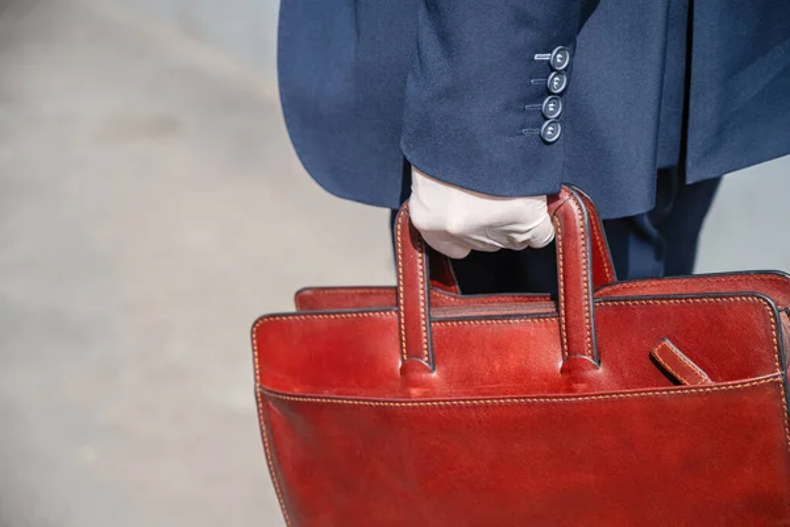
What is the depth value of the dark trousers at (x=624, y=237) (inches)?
50.9 inches

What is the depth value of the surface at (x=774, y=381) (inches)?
41.8 inches

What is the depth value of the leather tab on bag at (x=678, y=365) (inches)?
42.9 inches

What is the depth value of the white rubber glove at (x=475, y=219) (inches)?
42.4 inches

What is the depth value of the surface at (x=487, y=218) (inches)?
42.3 inches

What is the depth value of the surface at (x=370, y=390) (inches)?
47.0 inches

